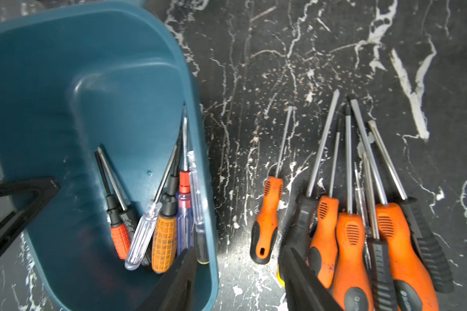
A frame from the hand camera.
Operator: Which direction, right or left in the image, do you nudge the loose screwdrivers at (184, 215) to move it farther from the removed screwdrivers at (350, 234)?
Robot: Left.
Operator: If the image were flipped top-to-bottom, would the loose screwdrivers at (184, 215) lie to the left or right of the removed screwdrivers at (350, 234)?
Robot: Left.
